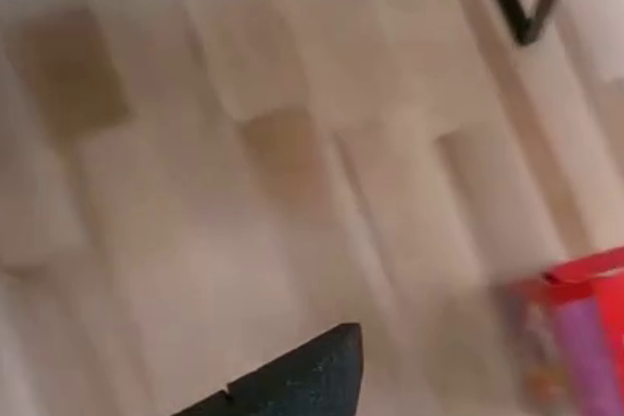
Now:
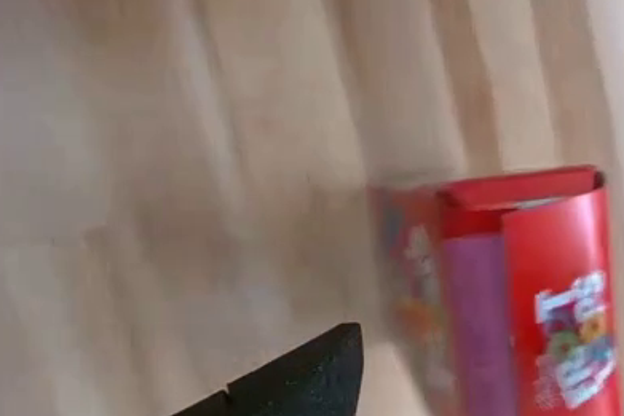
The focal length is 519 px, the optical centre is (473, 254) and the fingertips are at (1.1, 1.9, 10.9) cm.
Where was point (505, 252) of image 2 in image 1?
[597, 308]
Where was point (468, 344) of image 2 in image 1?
[582, 383]
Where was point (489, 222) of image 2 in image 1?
[582, 288]
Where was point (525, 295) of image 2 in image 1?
[618, 338]
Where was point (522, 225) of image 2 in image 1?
[607, 286]
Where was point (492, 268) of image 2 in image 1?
[590, 322]
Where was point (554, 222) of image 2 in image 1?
out of view
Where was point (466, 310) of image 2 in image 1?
[577, 357]
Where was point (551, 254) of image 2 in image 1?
out of view
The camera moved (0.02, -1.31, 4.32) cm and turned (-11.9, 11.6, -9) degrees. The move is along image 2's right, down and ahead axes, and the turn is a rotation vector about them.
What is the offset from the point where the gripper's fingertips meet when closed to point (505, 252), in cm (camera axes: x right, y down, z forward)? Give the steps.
Same point in image 1: (597, 308)
Lens distortion: small
Without the rotation = (597, 308) rotated by (11.9, -11.6, 9) degrees = (488, 210)
Parallax in y = 210 - 252 = -42 px
Pixels from centre = 210 - 254 = -44 px
Depth = (focal length · move down - pixels from centre · move ahead) / parallax = (519 · (-1.31) - (-44) · 4.32) / (-42) = (-679.89 - (-190.08)) / (-42) = -489.81 / (-42) = 11.7 cm
Right of the camera = (x - centre x) · depth / focal length = (505 - 473) · 11.7 / 519 = 0.7 cm
Down from the camera = (y - centre y) · depth / focal length = (252 - 254) · 11.7 / 519 = 0.0 cm
Offset = (right, down, depth) - fingertips = (0.7, 0.0, 11.7) - (1.1, 1.9, 10.9) = (-0.4, -1.9, 0.8) cm
Between the fingers? maybe
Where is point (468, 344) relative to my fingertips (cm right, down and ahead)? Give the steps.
Same point in image 1: (582, 383)
Lens distortion: small
Without the rotation = (582, 383) rotated by (11.9, -11.6, 9) degrees = (462, 278)
Parallax in y = 278 - 344 = -66 px
Pixels from centre = 278 - 254 = 24 px
Depth = (focal length · move down - pixels from centre · move ahead) / parallax = (519 · (-1.31) - 24 · 4.32) / (-66) = (-679.89 - 103.68) / (-66) = -783.57 / (-66) = 11.9 cm
Right of the camera = (x - centre x) · depth / focal length = (468 - 473) · 11.9 / 519 = -0.1 cm
Down from the camera = (y - centre y) · depth / focal length = (344 - 254) · 11.9 / 519 = 2.1 cm
Offset = (right, down, depth) - fingertips = (-0.1, 2.1, 11.9) - (1.1, 1.9, 10.9) = (-1.2, 0.2, 1.0) cm
Between the fingers? maybe
